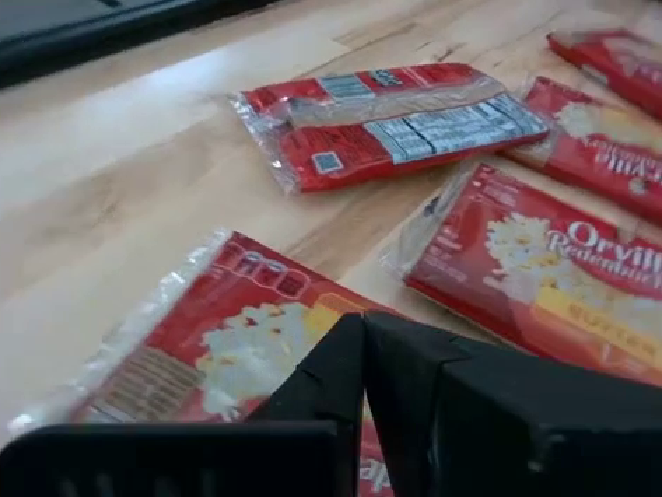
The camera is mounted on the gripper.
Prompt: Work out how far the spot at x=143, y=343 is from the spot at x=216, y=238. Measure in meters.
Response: 0.066 m

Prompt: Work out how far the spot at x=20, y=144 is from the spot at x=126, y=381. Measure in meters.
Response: 0.170 m

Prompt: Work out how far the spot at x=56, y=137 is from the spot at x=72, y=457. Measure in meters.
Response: 0.275 m

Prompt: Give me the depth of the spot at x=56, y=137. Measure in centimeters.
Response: 25.9 cm

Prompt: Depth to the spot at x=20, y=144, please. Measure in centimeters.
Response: 24.8 cm

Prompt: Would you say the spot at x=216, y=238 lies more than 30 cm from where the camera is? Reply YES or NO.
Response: NO

